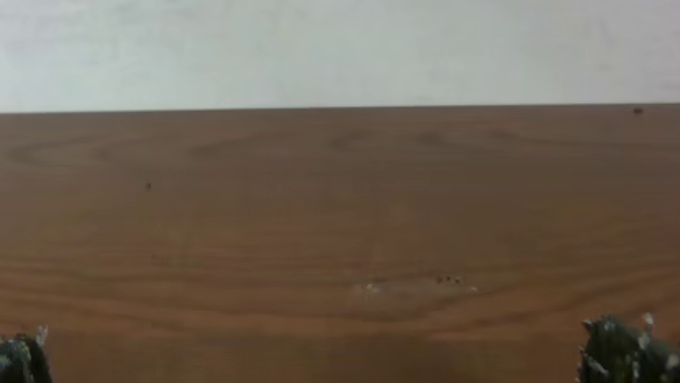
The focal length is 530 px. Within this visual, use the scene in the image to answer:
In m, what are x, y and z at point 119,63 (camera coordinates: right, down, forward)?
(-0.248, -0.144, 0.579)

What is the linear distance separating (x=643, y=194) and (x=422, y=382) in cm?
28.1

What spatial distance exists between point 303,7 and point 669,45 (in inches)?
15.19

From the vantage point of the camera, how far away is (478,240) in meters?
0.404

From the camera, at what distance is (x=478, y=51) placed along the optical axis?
576mm

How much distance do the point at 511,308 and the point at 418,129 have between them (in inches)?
10.39

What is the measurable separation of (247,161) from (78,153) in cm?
17.9

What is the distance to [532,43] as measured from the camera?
57.3cm

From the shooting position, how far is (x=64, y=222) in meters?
0.424

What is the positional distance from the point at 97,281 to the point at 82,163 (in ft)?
0.625

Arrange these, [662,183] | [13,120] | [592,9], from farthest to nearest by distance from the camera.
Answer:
[13,120]
[592,9]
[662,183]

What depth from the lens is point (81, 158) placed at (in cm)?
51.5

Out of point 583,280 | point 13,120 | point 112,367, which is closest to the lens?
point 112,367

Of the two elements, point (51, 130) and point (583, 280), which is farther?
point (51, 130)

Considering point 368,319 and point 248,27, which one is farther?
point 248,27

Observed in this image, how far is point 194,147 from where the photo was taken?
1.754ft

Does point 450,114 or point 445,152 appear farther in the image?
point 450,114

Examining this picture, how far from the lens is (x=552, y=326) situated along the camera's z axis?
33.3cm

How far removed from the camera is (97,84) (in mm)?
591

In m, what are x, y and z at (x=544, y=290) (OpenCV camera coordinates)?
(0.133, 0.065, 0.360)

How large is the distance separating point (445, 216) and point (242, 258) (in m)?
0.164

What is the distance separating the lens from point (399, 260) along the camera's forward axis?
1.263ft

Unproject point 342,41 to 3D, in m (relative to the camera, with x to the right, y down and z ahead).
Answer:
(0.002, -0.160, 0.569)
